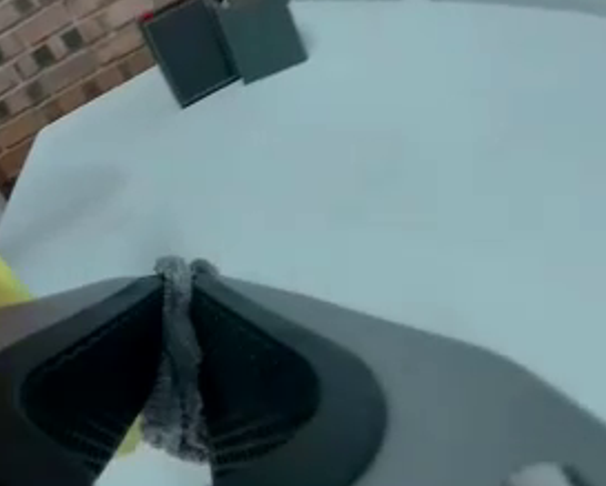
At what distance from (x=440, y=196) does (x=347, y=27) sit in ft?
1.02

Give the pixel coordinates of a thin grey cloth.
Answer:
[174,369]

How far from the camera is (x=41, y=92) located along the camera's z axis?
0.51m

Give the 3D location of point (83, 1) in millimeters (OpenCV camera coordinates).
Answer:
(-411, -455, 436)

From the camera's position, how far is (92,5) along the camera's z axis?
451mm

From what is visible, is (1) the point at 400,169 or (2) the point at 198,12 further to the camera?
(2) the point at 198,12

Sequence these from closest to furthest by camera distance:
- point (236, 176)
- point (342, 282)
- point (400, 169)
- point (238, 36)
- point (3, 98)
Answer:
1. point (342, 282)
2. point (400, 169)
3. point (236, 176)
4. point (238, 36)
5. point (3, 98)

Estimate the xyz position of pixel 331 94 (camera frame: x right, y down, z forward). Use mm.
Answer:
(31, -127, 287)

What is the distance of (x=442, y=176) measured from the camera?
0.20m

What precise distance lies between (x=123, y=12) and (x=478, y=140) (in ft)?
2.19

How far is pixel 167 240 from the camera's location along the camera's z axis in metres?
0.22

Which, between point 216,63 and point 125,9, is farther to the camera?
point 125,9

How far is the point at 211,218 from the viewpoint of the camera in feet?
0.74

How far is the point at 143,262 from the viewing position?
211mm

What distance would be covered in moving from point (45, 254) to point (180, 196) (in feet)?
0.44

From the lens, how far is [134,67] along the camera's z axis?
22.78 inches

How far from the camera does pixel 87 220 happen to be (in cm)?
25.8

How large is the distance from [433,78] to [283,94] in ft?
0.46
